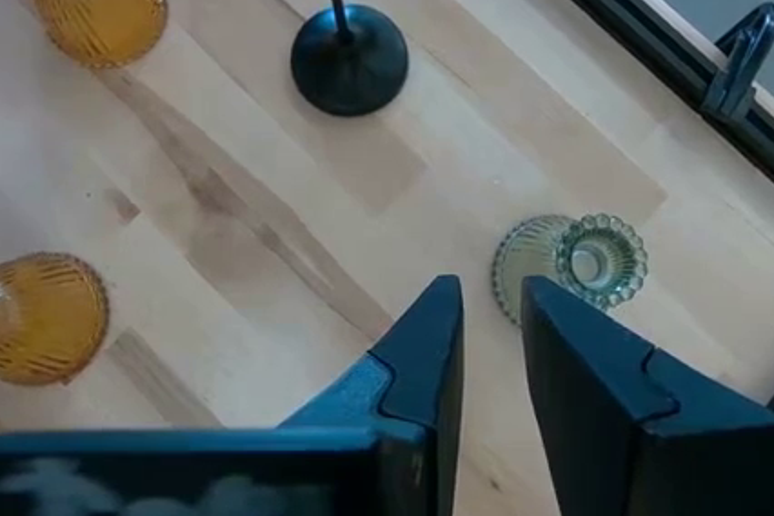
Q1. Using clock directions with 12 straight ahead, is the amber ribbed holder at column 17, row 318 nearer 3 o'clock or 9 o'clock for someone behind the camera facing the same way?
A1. 9 o'clock.

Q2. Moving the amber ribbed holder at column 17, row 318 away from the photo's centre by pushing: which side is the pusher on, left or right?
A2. Right.

